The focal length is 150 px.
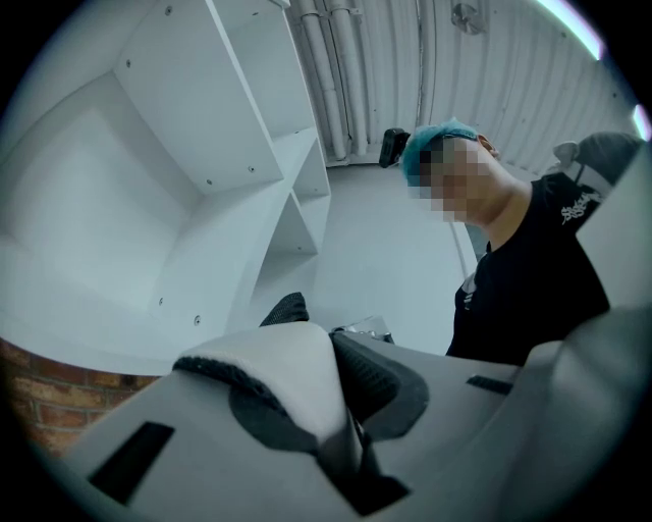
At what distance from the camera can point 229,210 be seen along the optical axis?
0.258 m

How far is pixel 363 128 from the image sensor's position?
83.2 cm

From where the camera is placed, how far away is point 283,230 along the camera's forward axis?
0.427m

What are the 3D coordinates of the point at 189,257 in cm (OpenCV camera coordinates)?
(-24.4, -0.6, 22.4)

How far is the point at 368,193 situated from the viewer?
1.100 meters

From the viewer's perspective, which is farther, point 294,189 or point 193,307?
point 294,189

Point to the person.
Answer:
[529,274]

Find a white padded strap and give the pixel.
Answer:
[289,372]

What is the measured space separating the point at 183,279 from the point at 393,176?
1.455 metres

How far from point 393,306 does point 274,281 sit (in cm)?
56.2

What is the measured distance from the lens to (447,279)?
70.0cm

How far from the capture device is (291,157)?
32.1 centimetres

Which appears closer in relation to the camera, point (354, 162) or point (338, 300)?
point (338, 300)

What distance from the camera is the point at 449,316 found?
61.6 cm

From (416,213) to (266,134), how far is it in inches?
40.53

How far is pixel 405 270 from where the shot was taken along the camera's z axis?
2.528ft

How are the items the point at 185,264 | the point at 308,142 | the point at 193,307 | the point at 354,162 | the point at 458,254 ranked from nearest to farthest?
the point at 193,307 → the point at 185,264 → the point at 308,142 → the point at 458,254 → the point at 354,162

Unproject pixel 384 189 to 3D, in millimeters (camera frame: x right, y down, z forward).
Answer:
(453, -557, 1094)

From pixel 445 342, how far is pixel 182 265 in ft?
3.178
